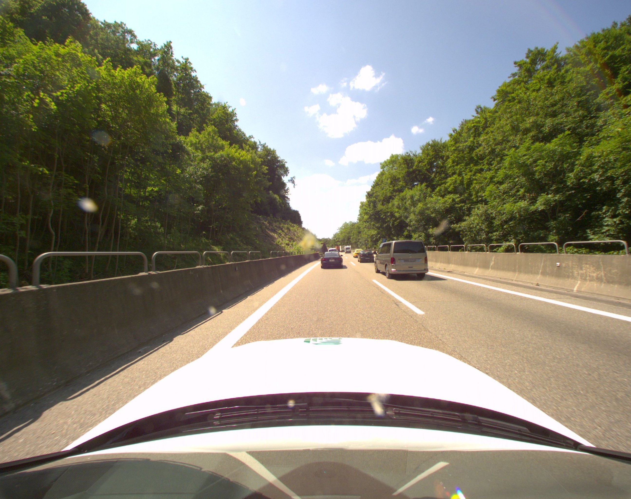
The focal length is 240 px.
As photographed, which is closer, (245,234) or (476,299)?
(476,299)

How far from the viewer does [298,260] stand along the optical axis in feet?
81.6

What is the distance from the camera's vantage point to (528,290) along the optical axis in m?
8.01

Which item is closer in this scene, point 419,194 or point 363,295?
point 363,295

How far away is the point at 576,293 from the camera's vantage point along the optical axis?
7.28m

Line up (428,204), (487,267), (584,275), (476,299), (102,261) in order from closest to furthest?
(476,299) < (584,275) < (487,267) < (102,261) < (428,204)

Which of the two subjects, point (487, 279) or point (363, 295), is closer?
point (363, 295)

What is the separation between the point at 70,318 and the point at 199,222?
45278 mm

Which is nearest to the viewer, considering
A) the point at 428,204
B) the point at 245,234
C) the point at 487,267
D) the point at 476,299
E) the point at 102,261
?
the point at 476,299

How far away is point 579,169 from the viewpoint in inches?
475

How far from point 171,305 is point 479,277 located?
41.5ft

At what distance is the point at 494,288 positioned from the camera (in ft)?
28.2

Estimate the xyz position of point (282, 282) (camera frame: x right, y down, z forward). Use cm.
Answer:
(-190, 167, 1186)

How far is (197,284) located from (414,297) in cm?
616

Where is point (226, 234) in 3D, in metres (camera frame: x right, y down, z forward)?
(-17.46, -2.59, 44.25)

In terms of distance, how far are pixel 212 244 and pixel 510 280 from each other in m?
37.3

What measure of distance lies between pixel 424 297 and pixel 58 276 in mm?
21684

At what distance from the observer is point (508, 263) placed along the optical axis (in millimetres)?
10465

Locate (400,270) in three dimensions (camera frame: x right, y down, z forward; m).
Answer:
(3.73, 1.04, 11.00)

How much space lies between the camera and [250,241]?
150ft

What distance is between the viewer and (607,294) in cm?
657

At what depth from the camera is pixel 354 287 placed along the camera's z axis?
31.6 ft

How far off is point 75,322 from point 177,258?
30203 millimetres
